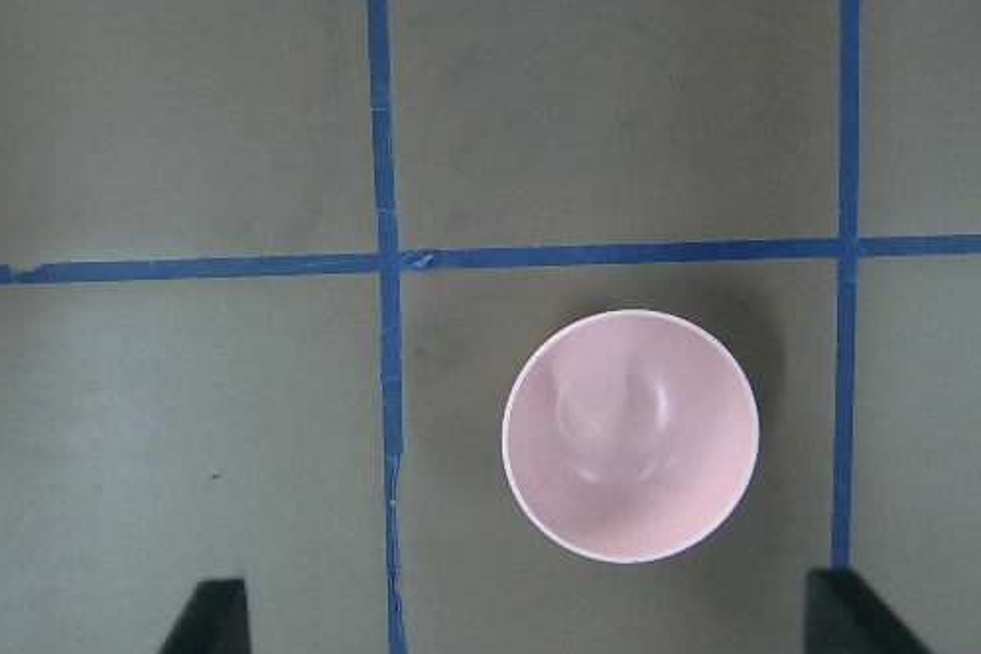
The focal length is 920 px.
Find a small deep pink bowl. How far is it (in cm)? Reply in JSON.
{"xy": [627, 434], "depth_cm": 47.4}
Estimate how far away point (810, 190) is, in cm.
46.4
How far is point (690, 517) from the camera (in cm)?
43.7
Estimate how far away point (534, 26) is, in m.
0.45
